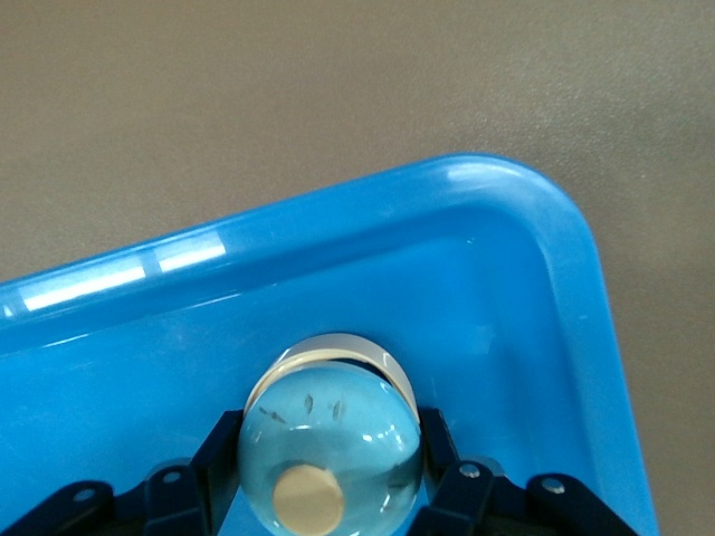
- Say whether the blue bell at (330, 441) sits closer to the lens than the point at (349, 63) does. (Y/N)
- Y
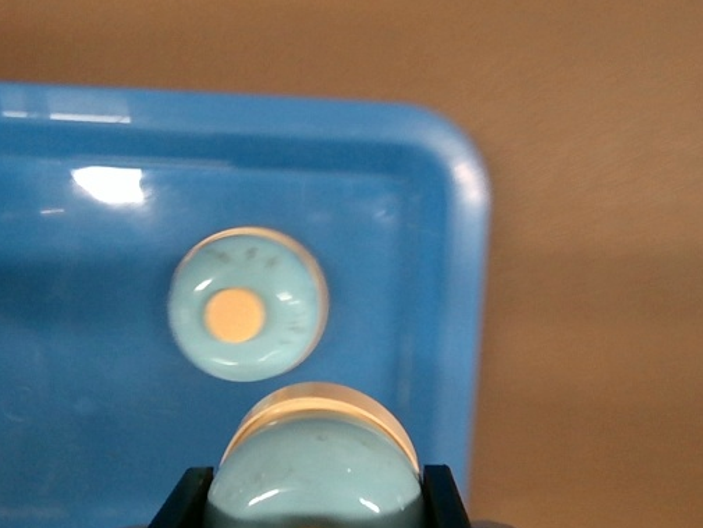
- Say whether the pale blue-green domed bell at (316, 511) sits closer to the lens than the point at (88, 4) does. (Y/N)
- Y
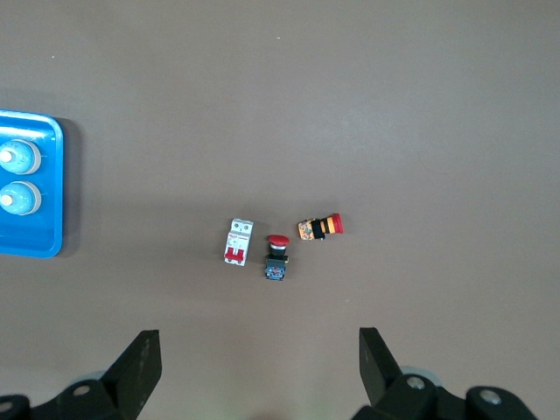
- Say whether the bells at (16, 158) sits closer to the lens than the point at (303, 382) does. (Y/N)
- Y
